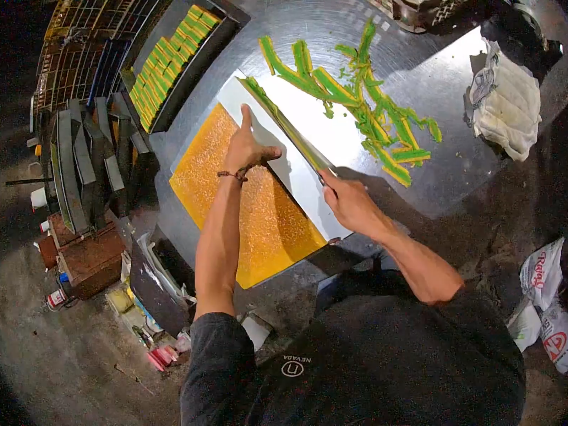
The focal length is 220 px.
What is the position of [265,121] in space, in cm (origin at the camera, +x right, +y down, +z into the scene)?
(-4.1, -19.1, 42.8)

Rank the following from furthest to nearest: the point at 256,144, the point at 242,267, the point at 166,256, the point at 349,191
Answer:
the point at 166,256
the point at 242,267
the point at 256,144
the point at 349,191

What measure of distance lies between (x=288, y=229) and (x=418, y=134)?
0.353 metres

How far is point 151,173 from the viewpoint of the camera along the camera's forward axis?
2.399ft

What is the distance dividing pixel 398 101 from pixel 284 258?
1.455ft

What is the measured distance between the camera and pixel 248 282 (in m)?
0.630

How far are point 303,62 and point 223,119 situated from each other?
235 millimetres

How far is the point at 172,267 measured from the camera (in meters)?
0.880

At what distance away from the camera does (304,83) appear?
403 millimetres

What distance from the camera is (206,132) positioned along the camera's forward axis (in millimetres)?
520

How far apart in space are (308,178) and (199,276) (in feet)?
0.889

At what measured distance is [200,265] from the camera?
32.2 centimetres

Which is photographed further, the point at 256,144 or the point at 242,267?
the point at 242,267

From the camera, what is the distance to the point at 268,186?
19.57 inches

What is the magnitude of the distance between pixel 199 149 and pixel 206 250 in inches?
13.37

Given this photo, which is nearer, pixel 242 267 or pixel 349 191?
pixel 349 191

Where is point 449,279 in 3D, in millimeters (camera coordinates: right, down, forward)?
(254, 104, 253)

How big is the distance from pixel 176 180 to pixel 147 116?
238mm

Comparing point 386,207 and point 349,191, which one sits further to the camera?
point 386,207

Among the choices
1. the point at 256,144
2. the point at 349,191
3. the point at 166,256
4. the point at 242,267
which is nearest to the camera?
the point at 349,191

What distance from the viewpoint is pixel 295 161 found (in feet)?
1.409

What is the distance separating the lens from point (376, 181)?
1.369 ft

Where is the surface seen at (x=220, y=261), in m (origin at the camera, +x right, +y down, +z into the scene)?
(-0.099, 0.074, 0.323)
